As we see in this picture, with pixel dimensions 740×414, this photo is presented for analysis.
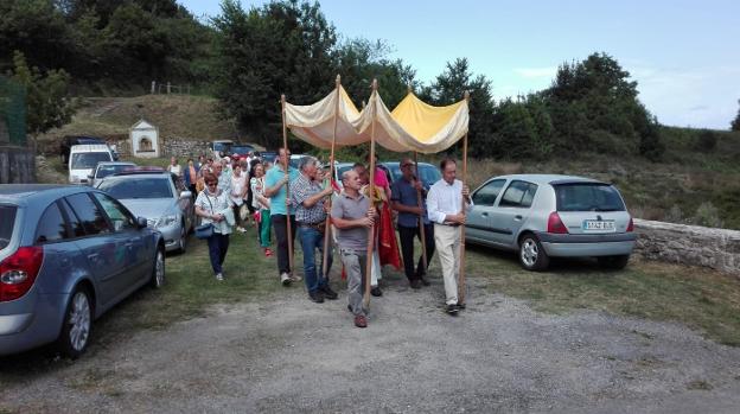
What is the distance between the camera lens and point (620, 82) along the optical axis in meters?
72.1

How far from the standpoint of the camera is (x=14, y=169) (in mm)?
14953

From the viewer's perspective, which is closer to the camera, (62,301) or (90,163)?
(62,301)

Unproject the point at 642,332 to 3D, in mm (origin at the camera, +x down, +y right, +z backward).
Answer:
(1314, 2844, -5918)

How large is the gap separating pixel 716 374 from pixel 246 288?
536 centimetres

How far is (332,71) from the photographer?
39.3 meters

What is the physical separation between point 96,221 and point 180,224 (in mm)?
4387

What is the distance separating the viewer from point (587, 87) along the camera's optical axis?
64.6 metres

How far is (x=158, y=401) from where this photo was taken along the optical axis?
4164 millimetres

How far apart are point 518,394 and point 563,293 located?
3.39 meters

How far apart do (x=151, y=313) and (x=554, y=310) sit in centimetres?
465

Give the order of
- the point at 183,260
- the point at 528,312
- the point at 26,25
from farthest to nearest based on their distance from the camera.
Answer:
the point at 26,25, the point at 183,260, the point at 528,312

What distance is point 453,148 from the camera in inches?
1373

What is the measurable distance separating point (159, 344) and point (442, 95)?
32558 millimetres

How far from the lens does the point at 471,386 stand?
4.49 metres

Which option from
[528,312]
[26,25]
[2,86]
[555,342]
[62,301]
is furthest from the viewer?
[26,25]

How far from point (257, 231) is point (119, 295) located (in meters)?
6.36

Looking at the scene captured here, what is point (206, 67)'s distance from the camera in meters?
42.8

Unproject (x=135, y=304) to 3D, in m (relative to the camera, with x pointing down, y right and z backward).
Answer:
(1.16, -2.80, -6.77)

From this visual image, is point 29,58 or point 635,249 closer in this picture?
point 635,249

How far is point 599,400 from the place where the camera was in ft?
14.0

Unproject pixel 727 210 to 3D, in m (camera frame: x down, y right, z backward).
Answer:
(0.13, 12.97, -20.55)

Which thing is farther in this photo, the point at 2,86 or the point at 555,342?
the point at 2,86
